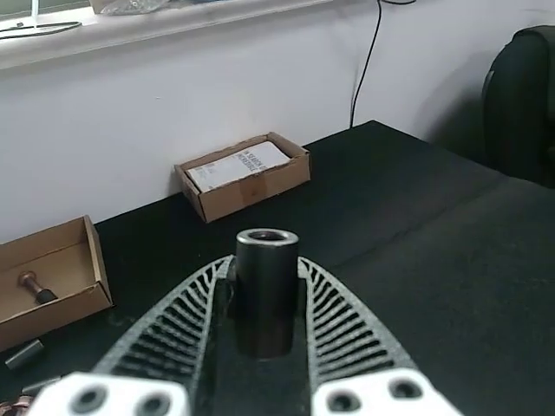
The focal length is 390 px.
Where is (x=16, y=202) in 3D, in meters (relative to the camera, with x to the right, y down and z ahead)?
(-0.366, -0.008, 0.530)

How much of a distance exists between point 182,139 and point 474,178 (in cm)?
44.3

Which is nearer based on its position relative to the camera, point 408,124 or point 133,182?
point 133,182

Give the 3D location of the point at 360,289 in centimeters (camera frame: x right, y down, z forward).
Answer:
(8.1, 9.0, 43.3)

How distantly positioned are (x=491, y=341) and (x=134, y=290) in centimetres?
39.0

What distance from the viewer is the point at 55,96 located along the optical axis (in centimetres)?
49.6

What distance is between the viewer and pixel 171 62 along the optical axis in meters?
0.55

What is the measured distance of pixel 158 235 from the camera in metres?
0.56

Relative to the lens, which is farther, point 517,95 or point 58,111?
point 517,95

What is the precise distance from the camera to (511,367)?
342 millimetres

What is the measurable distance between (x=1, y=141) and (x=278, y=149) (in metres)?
0.37

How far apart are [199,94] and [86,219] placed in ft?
0.79

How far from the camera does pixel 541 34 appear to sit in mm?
690

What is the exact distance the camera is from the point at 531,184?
0.55 m

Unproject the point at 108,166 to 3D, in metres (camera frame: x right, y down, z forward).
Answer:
(-0.258, -0.060, 0.570)

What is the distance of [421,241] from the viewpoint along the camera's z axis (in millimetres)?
482

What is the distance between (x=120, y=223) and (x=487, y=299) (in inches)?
19.65

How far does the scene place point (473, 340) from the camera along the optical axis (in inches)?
14.48

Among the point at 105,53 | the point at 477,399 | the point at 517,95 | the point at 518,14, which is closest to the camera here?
the point at 477,399

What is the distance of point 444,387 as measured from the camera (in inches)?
13.22

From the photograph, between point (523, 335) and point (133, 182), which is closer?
point (523, 335)

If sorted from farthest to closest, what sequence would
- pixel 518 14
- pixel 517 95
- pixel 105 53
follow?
pixel 518 14, pixel 517 95, pixel 105 53

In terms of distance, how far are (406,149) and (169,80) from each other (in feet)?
1.30
